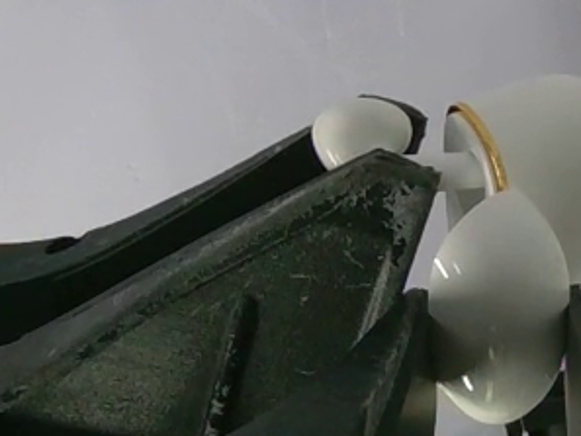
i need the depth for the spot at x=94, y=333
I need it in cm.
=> Around 14.7 cm.
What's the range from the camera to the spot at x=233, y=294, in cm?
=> It's about 14.6 cm away.
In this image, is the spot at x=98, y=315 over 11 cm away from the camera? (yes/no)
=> yes
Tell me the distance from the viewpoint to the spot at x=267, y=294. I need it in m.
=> Roughly 0.146 m from the viewpoint.
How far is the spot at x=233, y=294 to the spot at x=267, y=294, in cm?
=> Around 0.5 cm.
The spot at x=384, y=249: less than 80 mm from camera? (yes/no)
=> no
